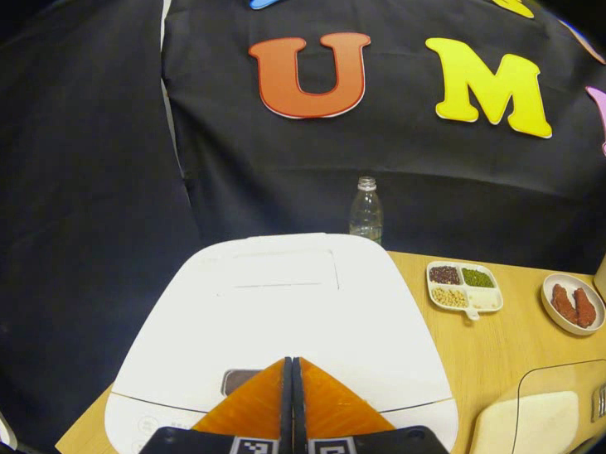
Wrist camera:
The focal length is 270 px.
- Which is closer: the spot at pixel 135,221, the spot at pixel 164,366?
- The spot at pixel 164,366, it seems.
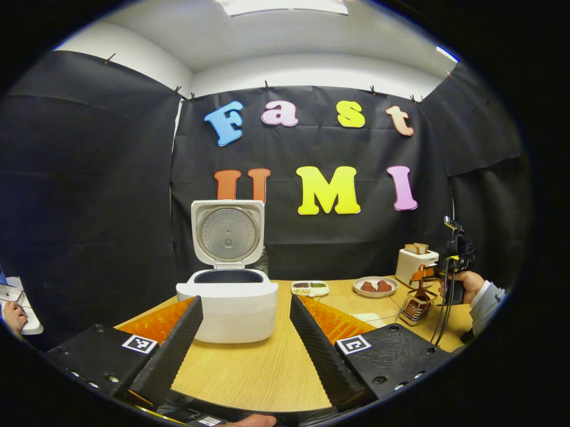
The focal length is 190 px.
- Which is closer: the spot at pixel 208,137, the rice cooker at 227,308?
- The rice cooker at 227,308, it seems.
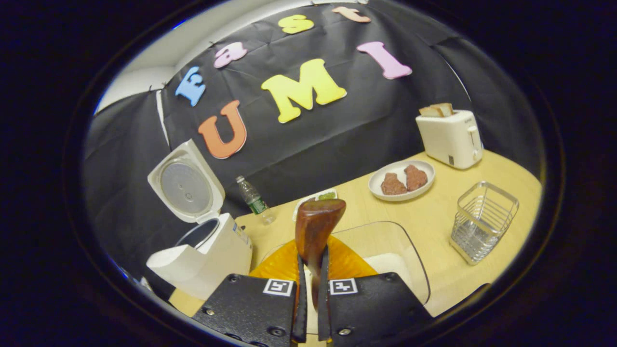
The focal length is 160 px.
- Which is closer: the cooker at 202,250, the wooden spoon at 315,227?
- The wooden spoon, it seems.
